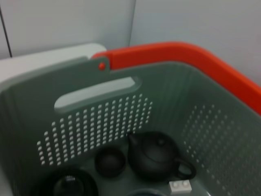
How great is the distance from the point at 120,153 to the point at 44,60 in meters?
0.31

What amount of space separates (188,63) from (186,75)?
0.060 feet

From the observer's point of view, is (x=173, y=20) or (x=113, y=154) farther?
(x=173, y=20)

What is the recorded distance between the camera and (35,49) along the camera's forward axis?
0.58 metres

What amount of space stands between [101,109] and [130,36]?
0.42m

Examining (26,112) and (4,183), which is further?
(26,112)

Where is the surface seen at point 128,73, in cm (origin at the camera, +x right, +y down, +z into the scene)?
(-0.5, -3.2, 30.3)

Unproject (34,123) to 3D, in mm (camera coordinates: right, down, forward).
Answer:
(-106, 26, 267)

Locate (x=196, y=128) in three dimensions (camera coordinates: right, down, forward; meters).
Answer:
(0.092, 0.043, 0.357)

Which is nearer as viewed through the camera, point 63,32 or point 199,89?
point 199,89

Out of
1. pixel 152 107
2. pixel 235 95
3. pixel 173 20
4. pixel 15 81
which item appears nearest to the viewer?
pixel 15 81

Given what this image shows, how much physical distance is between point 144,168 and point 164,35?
336mm

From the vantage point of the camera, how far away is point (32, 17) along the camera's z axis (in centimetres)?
53.1

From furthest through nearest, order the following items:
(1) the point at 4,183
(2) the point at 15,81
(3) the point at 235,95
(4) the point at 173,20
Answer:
(4) the point at 173,20 → (3) the point at 235,95 → (2) the point at 15,81 → (1) the point at 4,183

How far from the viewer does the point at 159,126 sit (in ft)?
1.33

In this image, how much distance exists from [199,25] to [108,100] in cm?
27.1

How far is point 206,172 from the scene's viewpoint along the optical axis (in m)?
0.37

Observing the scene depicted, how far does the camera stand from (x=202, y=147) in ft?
1.17

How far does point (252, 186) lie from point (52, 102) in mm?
257

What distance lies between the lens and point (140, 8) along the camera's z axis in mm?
618

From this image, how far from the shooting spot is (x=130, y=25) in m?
0.67

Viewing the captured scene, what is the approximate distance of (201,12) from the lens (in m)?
0.47

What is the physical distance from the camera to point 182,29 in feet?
1.71
